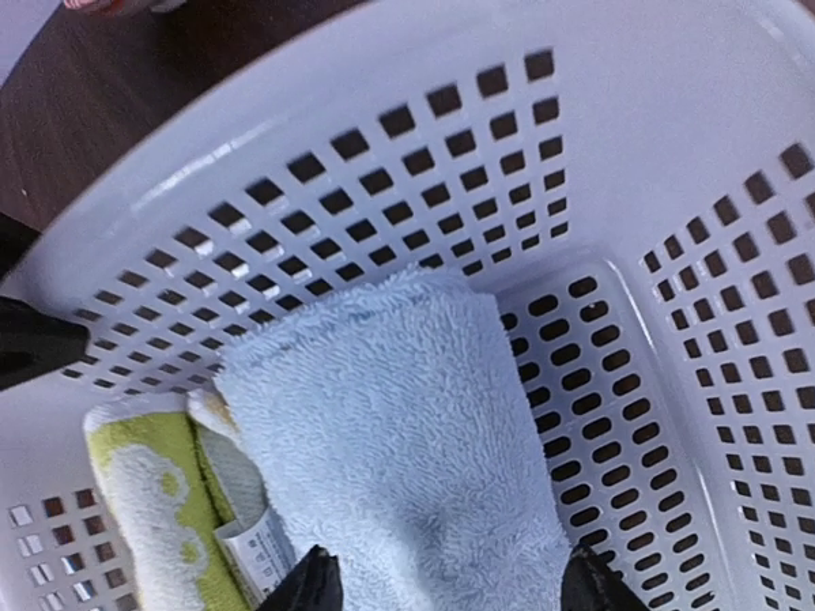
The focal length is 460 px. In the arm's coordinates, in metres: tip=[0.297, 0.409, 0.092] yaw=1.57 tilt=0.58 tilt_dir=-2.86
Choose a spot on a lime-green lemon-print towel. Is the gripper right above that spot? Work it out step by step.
Lime-green lemon-print towel: pixel (140, 436)
Going straight down, the gripper lands at: (462, 545)
Gap right in the picture ≈ -0.097 m
Gap up in the picture ≈ 0.026 m
Picture right, in the arm's axes = (cos(yaw), sin(yaw)) = (cos(1.57), sin(1.57)) = (0.001, 1.000)
Picture up, in the arm's axes = (-sin(yaw), cos(yaw)) = (-1.000, 0.001)
Move = gap right * picture right + gap up * picture up = -0.097 * (0.001, 1.000) + 0.026 * (-1.000, 0.001) = (-0.026, -0.097) m
Goal = tip + move = (0.297, 0.409) + (-0.026, -0.097) = (0.271, 0.312) m
Length of the move = sqrt((-0.026)^2 + (-0.097)^2) = 0.100 m
Lined up (within 0.02 m)? 0.100 >= 0.02, so no
